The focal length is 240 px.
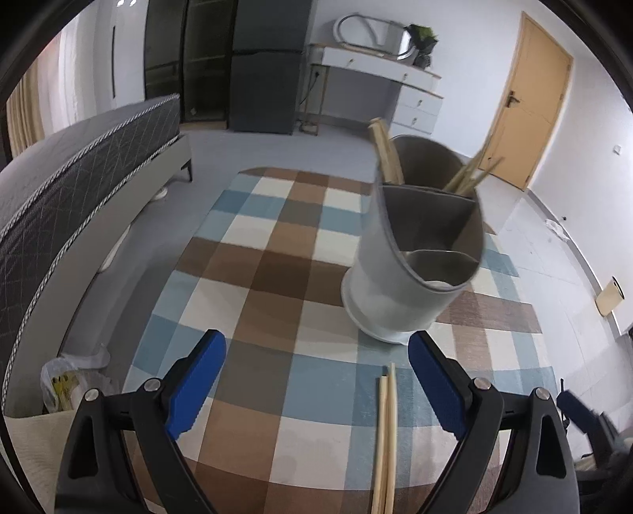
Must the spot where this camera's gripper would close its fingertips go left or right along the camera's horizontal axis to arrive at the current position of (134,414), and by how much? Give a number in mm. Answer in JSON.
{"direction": "left", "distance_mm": 55}

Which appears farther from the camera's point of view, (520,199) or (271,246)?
(520,199)

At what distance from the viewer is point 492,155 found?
189.6 cm

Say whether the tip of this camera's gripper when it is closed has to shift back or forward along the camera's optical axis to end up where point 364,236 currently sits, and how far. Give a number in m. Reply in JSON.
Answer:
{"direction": "forward", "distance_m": 0.071}

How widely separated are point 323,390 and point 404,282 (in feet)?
0.396

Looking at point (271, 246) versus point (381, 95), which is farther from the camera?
point (381, 95)

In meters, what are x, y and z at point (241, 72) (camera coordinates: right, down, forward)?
(-0.492, -1.293, 1.158)

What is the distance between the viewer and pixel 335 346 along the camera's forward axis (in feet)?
0.771

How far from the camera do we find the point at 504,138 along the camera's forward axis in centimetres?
172.0

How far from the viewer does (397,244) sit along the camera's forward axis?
0.689 feet

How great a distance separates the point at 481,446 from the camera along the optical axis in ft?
0.131

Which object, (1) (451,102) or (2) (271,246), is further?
(1) (451,102)

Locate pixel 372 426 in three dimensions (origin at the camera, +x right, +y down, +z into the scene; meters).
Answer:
(0.051, 0.142, 0.184)

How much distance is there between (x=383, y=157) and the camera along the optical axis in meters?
0.161

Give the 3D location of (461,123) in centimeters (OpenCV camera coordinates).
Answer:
(141.0, -141.8, 173.4)

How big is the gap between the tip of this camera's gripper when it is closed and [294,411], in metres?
0.106

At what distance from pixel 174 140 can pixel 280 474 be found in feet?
3.623

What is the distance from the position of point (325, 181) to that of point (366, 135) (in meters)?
1.750

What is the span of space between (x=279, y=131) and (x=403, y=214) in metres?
1.675

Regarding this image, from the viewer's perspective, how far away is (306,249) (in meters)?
0.319

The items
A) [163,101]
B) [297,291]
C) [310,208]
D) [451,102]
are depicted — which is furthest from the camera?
[451,102]

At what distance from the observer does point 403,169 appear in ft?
0.629

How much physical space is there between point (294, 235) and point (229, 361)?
190 mm

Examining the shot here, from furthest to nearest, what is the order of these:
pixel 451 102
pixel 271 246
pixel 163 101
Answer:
pixel 451 102 → pixel 163 101 → pixel 271 246

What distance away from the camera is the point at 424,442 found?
0.173 metres

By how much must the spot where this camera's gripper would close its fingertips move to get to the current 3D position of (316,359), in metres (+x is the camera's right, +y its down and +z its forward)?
(0.001, 0.052, 0.093)

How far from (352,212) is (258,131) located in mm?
1519
